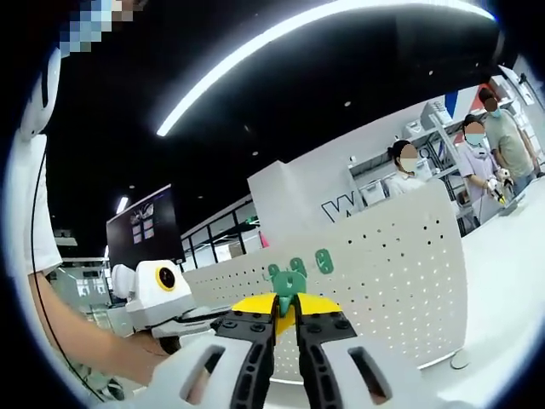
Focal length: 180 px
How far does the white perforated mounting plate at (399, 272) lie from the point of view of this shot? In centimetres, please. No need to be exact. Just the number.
23
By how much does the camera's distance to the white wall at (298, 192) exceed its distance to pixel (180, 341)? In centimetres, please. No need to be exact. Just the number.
294
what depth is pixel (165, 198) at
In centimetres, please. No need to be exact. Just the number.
68
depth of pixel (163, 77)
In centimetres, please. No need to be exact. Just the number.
112
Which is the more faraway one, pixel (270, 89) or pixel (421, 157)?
pixel (421, 157)
